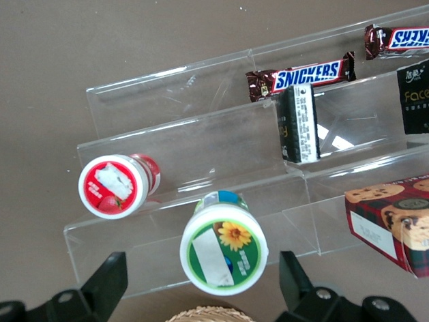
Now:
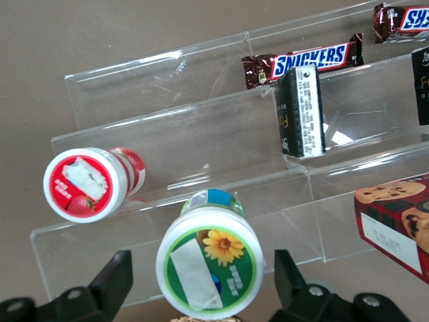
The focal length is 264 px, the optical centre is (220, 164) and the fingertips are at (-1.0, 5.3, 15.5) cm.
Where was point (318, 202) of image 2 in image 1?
[315, 204]
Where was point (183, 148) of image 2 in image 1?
[193, 154]
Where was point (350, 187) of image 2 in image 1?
[343, 189]
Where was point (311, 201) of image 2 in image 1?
[308, 202]
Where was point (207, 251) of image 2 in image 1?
[221, 238]
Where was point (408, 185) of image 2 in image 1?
[390, 187]
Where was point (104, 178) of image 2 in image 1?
[130, 181]
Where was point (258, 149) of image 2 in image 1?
[261, 155]
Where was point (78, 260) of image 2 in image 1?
[105, 252]
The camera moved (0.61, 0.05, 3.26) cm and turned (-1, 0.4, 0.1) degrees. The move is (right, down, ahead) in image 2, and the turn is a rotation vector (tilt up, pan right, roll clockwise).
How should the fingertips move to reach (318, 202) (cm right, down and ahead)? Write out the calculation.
Match in image 1: (315, 204)
Lens distortion: small
With the camera's turn undone = (315, 204) rotated by (1, -0.4, -0.1) degrees = (313, 199)
Shift in x = 313 − 318 = -5 px, too small to triangulate
Estimated depth ≈ 21.6 cm
Right of the camera = (x − centre x) × depth / focal length = (318 − 220) × 21.6 / 264 = 8.0 cm
Down from the camera = (y − centre y) × depth / focal length = (202 − 164) × 21.6 / 264 = 3.1 cm
From the fingertips = (right, down, depth) − fingertips = (8.0, 3.1, 21.6) − (-1.0, 5.3, 15.5) = (9.0, -2.2, 6.1) cm
Would closing now pinch that exact spot? no
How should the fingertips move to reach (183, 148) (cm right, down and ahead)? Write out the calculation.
Match in image 1: (193, 154)
Lens distortion: small
With the camera's turn undone = (193, 154) rotated by (1, -0.4, -0.1) degrees = (191, 149)
Shift in x = 191 − 183 = 8 px, too small to triangulate
Estimated depth ≈ 32.1 cm
Right of the camera = (x − centre x) × depth / focal length = (183 − 220) × 32.1 / 264 = -4.5 cm
Down from the camera = (y − centre y) × depth / focal length = (148 − 164) × 32.1 / 264 = -1.9 cm
From the fingertips = (right, down, depth) − fingertips = (-4.5, -1.9, 32.1) − (-1.0, 5.3, 15.5) = (-3.5, -7.2, 16.6) cm
Would closing now pinch that exact spot? no
